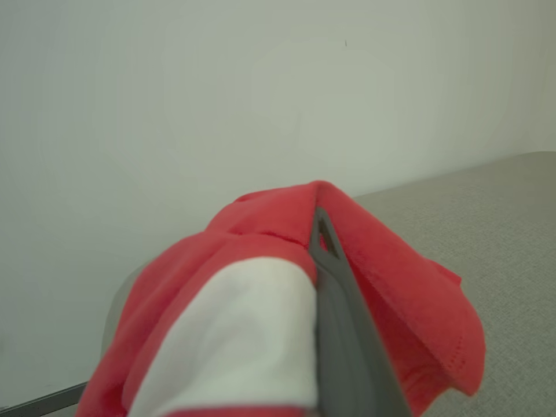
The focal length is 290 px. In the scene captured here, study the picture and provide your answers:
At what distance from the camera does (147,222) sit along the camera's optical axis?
1.417 feet

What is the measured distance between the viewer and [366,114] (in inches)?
17.98

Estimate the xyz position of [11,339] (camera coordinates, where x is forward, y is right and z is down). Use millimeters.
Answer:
(462, -430, 212)

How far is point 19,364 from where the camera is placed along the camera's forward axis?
0.49 m

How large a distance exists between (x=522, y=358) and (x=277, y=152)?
1.212ft

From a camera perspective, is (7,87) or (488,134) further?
(488,134)

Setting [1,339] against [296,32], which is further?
[1,339]

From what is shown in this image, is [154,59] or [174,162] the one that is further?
[174,162]

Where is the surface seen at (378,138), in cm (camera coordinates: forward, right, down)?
(48.8, 17.6, -12.3)

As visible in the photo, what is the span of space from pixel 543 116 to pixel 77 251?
37.52 inches

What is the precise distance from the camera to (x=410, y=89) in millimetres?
459

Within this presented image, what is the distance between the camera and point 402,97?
463 mm

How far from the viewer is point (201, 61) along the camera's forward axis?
34.4 cm

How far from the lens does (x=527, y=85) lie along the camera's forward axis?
0.54m

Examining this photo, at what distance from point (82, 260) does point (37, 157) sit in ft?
0.54

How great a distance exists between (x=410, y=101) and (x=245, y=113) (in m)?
0.28

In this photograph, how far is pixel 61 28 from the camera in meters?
0.29

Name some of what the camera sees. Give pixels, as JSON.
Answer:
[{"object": "white band", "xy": [244, 313]}]
